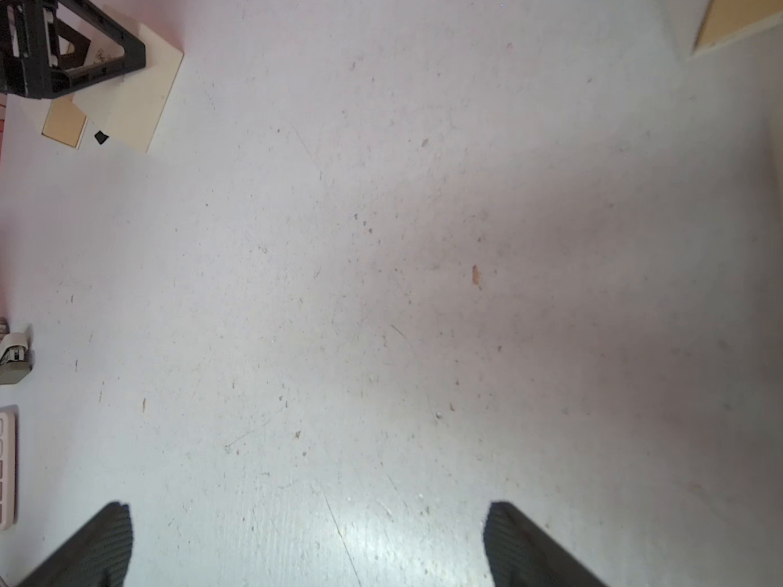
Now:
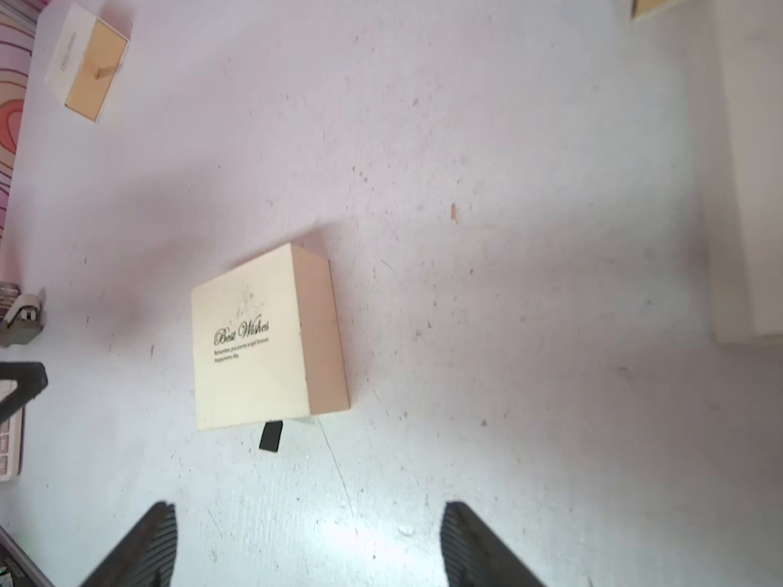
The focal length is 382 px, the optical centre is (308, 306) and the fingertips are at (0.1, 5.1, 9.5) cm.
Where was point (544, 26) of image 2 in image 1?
[577, 55]
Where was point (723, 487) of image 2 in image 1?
out of view
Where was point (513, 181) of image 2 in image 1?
[546, 244]
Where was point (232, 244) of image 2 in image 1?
[224, 293]
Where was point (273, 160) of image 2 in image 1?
[265, 201]
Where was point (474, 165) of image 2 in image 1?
[498, 221]
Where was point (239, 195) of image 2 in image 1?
[229, 238]
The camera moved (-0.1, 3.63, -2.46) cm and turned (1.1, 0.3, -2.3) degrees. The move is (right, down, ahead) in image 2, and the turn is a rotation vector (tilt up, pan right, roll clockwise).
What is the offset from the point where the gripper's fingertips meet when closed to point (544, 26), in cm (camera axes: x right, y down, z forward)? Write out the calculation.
Same point in image 1: (577, 55)
Lens distortion: small
With the camera's turn undone = (577, 55) rotated by (-1.1, -0.3, 2.3) degrees = (580, 77)
Disparity in y = 77 − 26 = 51 px
Pixels from centre = 77 − 306 = -229 px
Depth = (focal length × move down − pixels from centre × move ahead) / disparity = (382 × 3.63 − (-229) × (-2.46)) / 51 = (1386.66 − 563.34) / 51 = 823.32 / 51 = 16.1 cm
Right of the camera ≈ 10.0 cm
Down from the camera ≈ -11.0 cm
From the fingertips = (right, down, depth) − fingertips = (10.0, -11.0, 16.1) − (0.1, 5.1, 9.5) = (9.9, -16.1, 6.6) cm
Would the fingertips close on that exact spot? no
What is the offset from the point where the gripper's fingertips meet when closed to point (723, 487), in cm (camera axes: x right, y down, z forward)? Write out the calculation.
Same point in image 1: out of view, so can't triangulate
Estimated depth ≈ 12.0 cm
Right of the camera ≈ 13.1 cm
Down from the camera ≈ 5.3 cm
From the fingertips = (right, down, depth) − fingertips = (13.1, 5.3, 12.0) − (0.1, 5.1, 9.5) = (13.0, 0.2, 2.5) cm
Would the fingertips close on that exact spot? no
